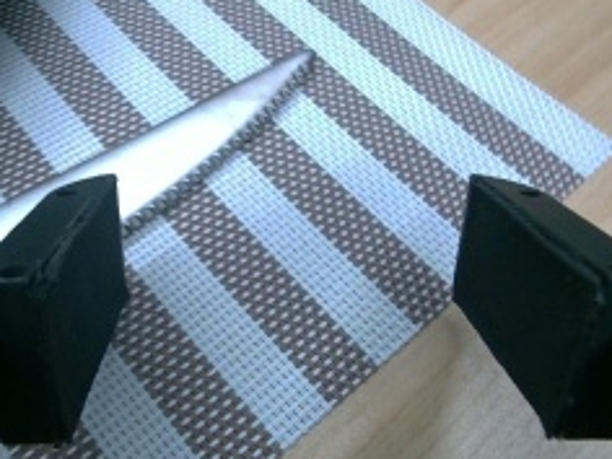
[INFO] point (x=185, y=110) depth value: 12.9 centimetres
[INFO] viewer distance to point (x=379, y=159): 12.8 centimetres
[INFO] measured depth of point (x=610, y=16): 16.6 centimetres
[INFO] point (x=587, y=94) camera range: 14.8 centimetres
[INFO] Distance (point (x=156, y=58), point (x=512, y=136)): 8.7 centimetres
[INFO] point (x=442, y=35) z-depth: 15.2 centimetres
